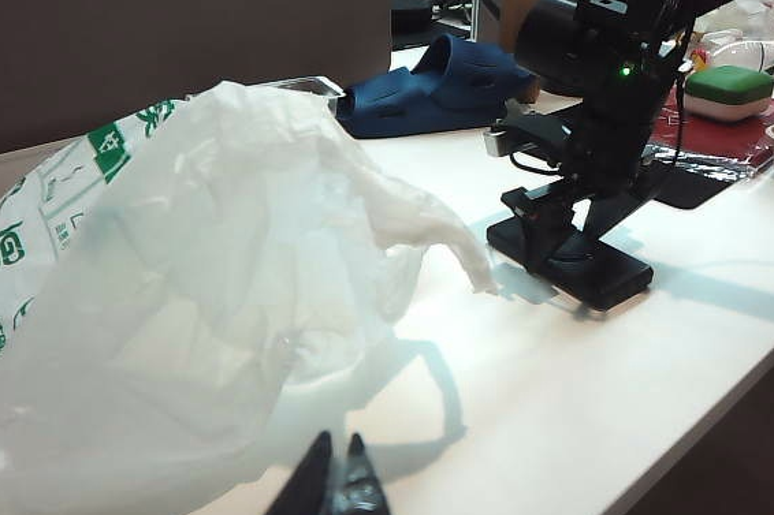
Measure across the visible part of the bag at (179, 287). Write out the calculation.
Physical size ~ 23.7 cm
Endpoints: (109, 125), (261, 475)
Size in the image = sqrt((261 - 109)**2 + (475 - 125)**2) = 382 px
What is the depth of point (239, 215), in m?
0.309
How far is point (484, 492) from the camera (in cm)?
35.6
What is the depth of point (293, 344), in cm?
36.8
